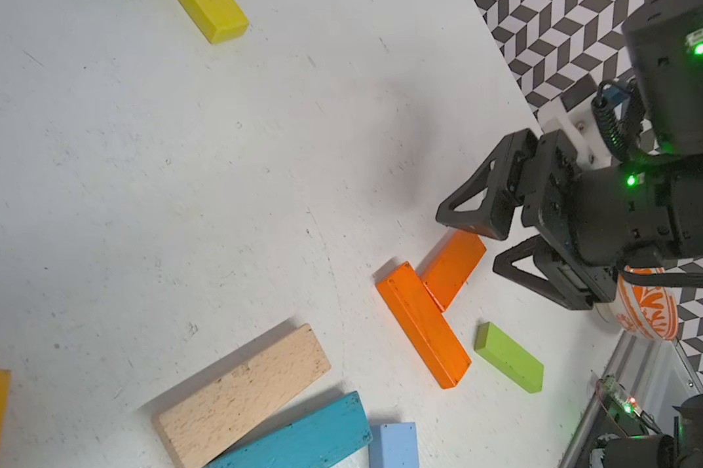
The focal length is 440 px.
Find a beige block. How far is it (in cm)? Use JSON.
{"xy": [231, 405], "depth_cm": 22.0}
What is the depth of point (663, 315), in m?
0.516
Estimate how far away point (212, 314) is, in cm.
24.1
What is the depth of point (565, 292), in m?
0.297
